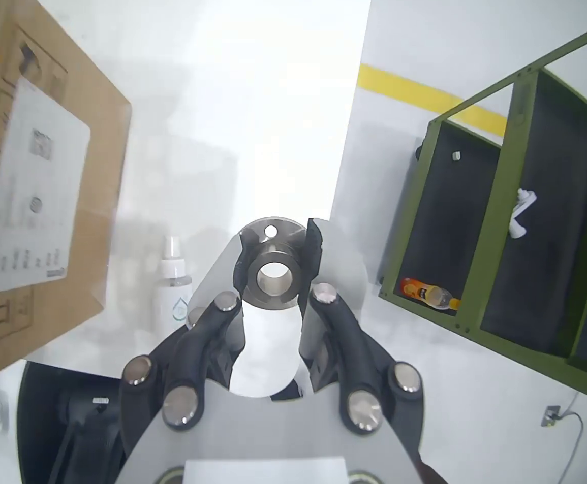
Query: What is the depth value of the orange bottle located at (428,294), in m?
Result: 0.759 meters
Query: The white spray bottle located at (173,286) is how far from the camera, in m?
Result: 0.273 meters
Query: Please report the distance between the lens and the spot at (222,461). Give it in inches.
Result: 1.9 inches
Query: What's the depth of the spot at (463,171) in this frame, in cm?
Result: 87.5 centimeters
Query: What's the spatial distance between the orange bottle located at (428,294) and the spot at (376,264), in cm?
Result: 24.6 centimeters
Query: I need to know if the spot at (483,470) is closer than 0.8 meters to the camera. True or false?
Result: false
